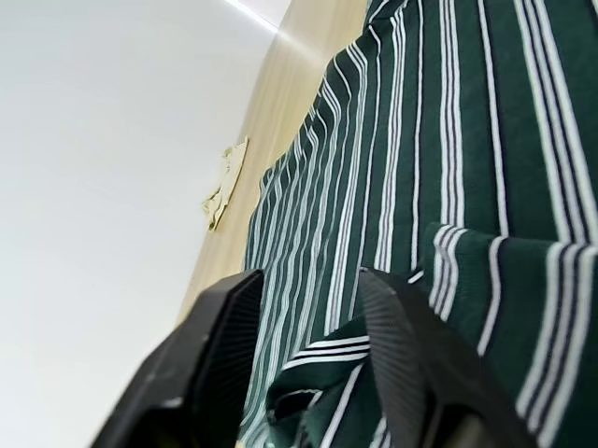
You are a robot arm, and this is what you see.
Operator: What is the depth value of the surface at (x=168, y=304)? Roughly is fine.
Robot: around 0.62 m
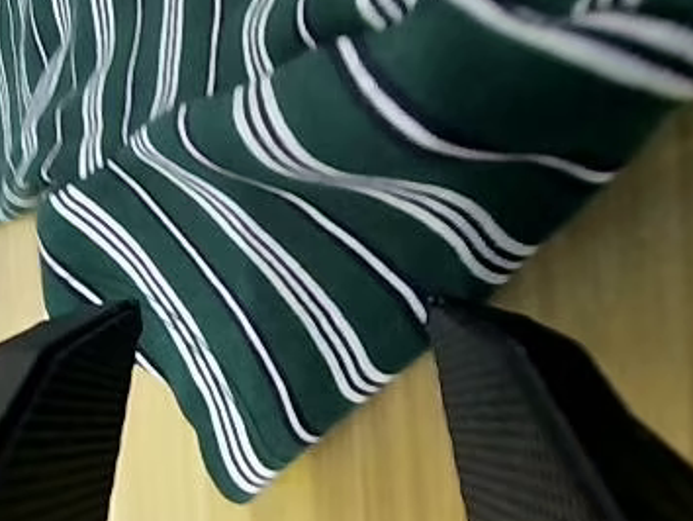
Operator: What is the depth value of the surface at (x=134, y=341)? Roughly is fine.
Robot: around 0.09 m
